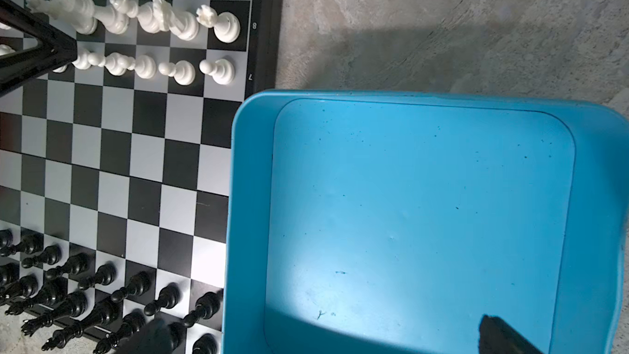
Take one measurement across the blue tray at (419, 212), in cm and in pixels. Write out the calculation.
Physical size ≈ 18.5 cm
Edge pixels: (227, 259), (621, 279)
Apparent size = √((621 - 227)² + (279 - 259)²) = 395 px
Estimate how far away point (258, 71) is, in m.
0.212
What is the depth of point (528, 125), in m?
0.179
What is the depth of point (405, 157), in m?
0.199
